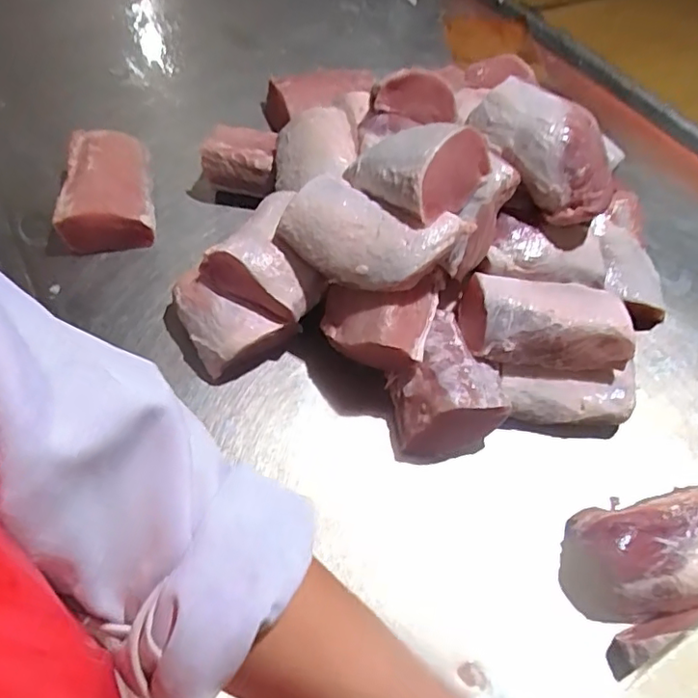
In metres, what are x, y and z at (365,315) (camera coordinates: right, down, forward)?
(0.018, -0.036, 0.642)

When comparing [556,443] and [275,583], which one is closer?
[275,583]

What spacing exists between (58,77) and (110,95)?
14.7cm

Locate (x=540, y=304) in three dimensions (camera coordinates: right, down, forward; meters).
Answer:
(0.214, -0.050, 0.656)

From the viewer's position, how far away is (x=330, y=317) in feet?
2.246

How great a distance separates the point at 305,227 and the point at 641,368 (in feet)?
1.533

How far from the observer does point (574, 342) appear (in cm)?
65.6

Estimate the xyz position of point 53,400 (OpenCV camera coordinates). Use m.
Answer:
(-0.125, 0.022, 0.248)

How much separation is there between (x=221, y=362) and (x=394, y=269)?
221 millimetres

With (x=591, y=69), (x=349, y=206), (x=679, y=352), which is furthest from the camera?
(x=591, y=69)

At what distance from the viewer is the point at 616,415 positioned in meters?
0.676

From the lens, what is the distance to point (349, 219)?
2.112 ft

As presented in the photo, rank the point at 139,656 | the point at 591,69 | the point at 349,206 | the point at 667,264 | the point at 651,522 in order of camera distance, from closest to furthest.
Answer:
the point at 139,656 → the point at 651,522 → the point at 349,206 → the point at 667,264 → the point at 591,69

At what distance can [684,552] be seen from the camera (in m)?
0.555

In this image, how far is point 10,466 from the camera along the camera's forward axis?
237 millimetres

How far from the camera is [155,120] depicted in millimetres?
1001

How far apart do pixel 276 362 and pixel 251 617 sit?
448 mm

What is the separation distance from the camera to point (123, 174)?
0.781m

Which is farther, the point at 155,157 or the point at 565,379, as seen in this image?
the point at 155,157

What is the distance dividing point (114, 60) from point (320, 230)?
2.417ft

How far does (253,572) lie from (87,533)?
0.257 ft

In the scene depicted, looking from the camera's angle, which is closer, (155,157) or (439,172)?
(439,172)

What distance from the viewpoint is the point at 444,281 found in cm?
70.5
